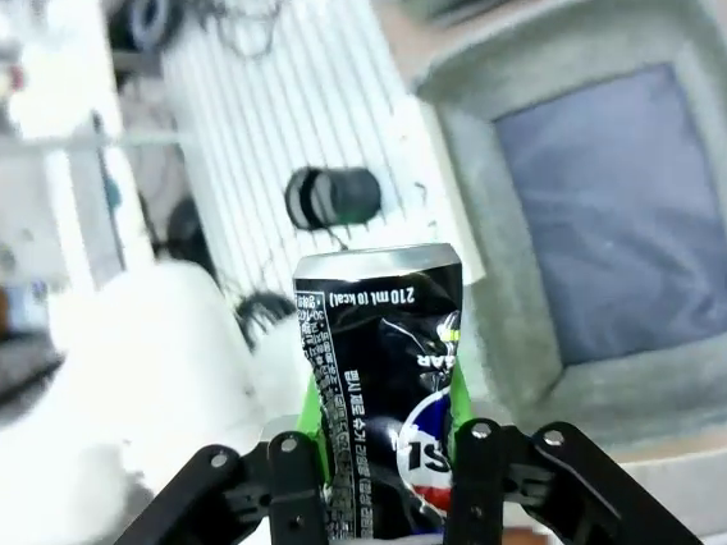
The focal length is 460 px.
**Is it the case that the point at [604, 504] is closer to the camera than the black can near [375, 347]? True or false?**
true

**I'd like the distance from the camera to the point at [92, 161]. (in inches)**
30.2 in

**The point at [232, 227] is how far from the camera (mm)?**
761 mm

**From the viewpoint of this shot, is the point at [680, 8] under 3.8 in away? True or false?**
false

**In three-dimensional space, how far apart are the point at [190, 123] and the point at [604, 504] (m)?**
0.847 m

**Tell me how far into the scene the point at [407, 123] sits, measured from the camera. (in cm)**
30.9 cm

